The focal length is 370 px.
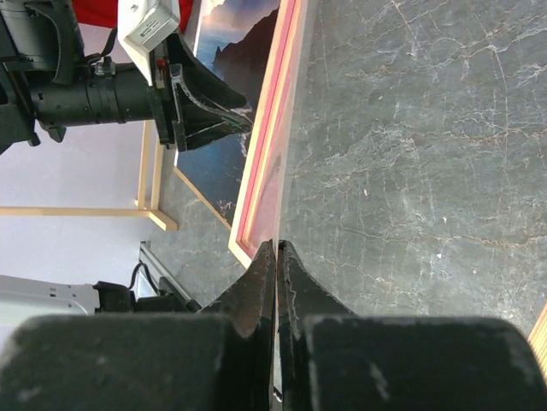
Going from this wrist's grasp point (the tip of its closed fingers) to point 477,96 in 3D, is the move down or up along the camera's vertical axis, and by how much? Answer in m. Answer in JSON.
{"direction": "up", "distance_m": 0.084}

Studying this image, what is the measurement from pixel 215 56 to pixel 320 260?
380mm

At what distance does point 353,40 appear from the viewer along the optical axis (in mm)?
314

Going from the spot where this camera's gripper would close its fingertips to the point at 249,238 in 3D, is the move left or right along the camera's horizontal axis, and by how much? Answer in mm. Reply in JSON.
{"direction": "left", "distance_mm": 30}

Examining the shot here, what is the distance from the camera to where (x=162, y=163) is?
0.783 m

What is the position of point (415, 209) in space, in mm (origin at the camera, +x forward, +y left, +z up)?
(255, -99, -3)

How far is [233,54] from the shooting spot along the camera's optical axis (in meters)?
0.512

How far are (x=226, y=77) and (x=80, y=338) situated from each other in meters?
0.532

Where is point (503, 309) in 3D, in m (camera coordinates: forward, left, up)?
(0.203, -0.130, -0.058)

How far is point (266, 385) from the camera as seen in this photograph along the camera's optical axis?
0.191ft

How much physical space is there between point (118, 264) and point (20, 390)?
0.951 metres

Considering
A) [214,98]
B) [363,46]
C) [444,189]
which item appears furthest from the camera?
[214,98]

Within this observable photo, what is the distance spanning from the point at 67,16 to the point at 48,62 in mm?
42

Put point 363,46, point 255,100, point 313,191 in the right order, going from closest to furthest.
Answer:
point 363,46 < point 313,191 < point 255,100

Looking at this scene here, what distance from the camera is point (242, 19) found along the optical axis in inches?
19.41

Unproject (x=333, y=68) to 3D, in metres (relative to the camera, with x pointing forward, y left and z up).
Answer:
(0.334, -0.055, 0.125)

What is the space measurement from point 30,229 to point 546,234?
88.9 centimetres

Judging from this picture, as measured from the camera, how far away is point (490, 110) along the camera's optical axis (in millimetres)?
215

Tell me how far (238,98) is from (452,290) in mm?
315

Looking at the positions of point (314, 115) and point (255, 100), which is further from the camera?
point (255, 100)

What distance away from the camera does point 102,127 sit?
2.647 feet

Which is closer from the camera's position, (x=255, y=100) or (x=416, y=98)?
(x=416, y=98)

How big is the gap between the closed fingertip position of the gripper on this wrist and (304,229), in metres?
0.213

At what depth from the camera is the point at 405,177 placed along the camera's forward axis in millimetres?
263

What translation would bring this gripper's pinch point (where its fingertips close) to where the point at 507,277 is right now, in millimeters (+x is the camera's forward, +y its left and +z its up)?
(53, -129, -23)

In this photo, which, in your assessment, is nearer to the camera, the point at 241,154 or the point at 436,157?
the point at 436,157

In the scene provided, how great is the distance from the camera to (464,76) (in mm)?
229
